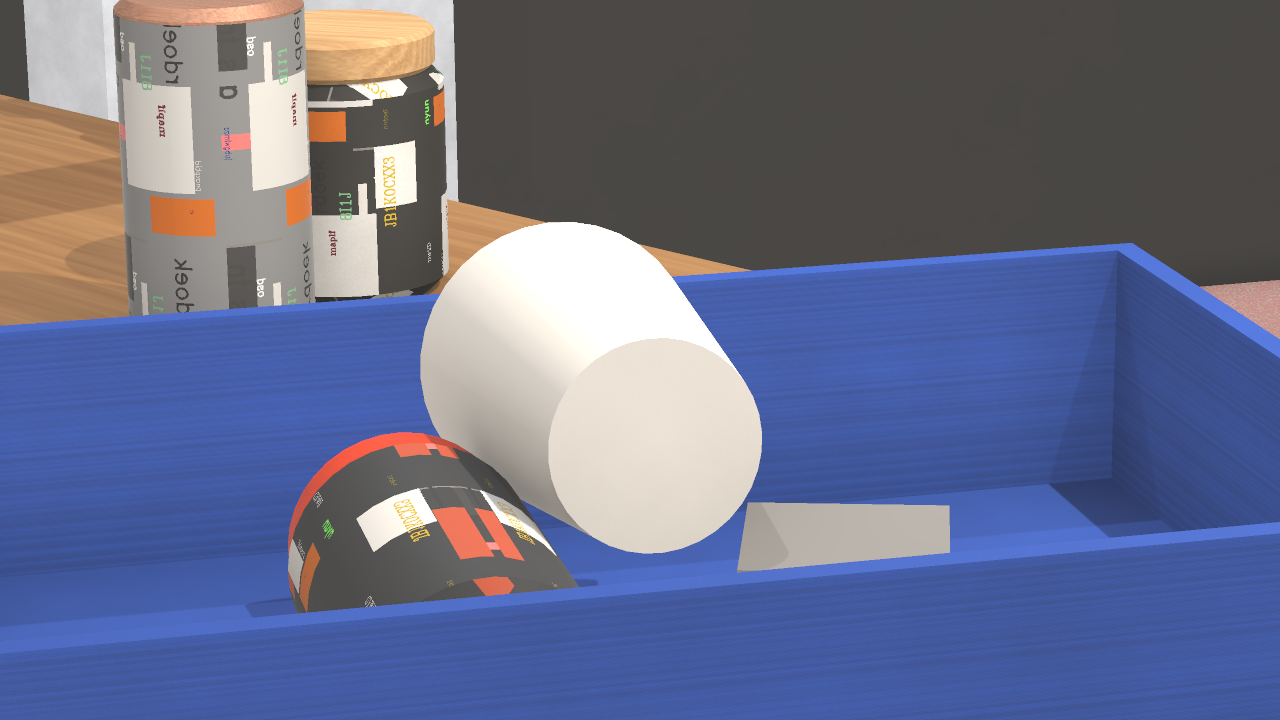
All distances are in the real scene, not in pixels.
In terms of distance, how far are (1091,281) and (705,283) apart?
12.0cm

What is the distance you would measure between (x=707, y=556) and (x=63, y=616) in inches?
7.24

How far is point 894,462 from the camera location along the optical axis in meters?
1.06

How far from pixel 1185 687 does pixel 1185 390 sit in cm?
21.3

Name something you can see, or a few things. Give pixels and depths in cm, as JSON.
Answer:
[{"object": "cup", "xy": [591, 387], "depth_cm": 86.4}]

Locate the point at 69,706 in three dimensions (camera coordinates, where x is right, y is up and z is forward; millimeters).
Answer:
(-122, -74, 753)

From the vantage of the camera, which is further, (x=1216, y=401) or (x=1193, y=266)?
(x=1193, y=266)

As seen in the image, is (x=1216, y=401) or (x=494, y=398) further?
(x=1216, y=401)

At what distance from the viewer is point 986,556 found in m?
0.80

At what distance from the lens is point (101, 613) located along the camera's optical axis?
0.98 metres

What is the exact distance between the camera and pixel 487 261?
952mm

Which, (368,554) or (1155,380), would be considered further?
(1155,380)

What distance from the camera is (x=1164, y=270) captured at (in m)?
1.04

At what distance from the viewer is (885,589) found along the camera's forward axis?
2.596 feet

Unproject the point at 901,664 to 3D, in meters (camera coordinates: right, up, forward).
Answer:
(0.059, -0.069, 0.797)

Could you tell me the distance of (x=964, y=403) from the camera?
1062mm

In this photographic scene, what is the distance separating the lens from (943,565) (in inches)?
31.23

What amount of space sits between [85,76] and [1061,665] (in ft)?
5.84
